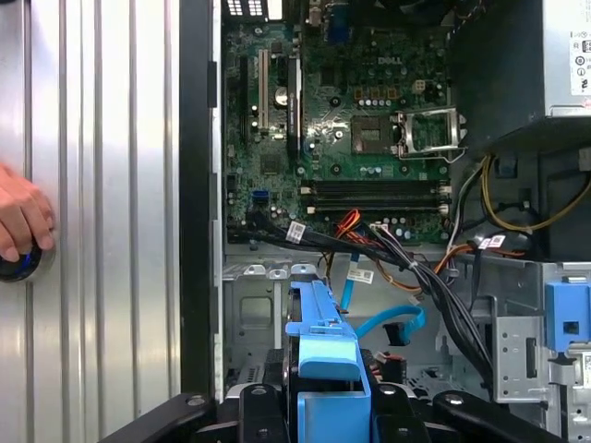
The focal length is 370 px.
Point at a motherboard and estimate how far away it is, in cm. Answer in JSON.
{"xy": [312, 97], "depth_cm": 40.1}
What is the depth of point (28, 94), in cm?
41.2
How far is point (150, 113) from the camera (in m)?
0.414
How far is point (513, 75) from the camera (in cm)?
29.8
